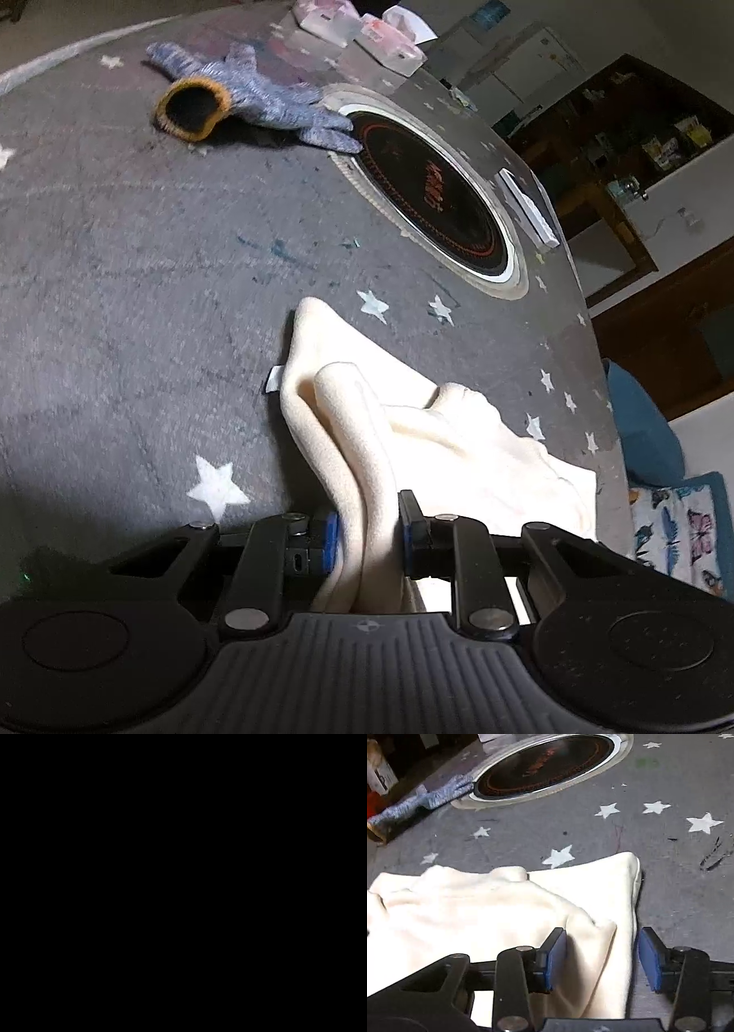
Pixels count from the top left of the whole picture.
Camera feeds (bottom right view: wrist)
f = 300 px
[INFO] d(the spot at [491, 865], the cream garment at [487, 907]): 8.6 centimetres.
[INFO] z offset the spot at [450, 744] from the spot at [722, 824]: 394.0 centimetres.
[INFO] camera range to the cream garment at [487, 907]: 20.1 centimetres.
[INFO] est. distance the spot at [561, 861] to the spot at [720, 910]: 13.2 centimetres.
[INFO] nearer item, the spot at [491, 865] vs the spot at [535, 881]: The spot at [535, 881].
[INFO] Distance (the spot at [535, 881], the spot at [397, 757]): 491.7 centimetres.
